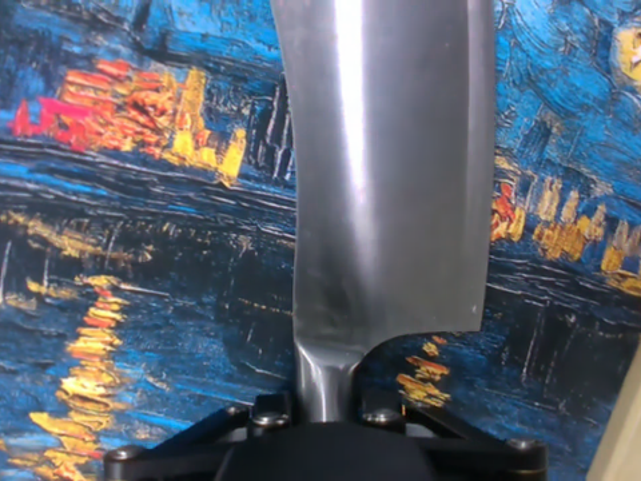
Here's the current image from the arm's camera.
Prompt: how far away is pixel 532,329 from the camera in this shot
A rough figure will do.
Response: 10 in

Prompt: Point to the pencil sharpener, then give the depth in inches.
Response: Not in frame

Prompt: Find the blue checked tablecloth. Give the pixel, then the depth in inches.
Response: Not in frame

